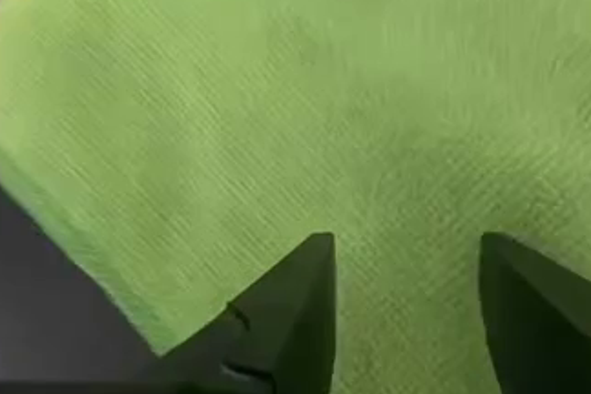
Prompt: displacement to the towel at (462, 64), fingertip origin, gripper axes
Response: 15 millimeters right, 28 millimeters up and 41 millimeters forward in the hand's frame.

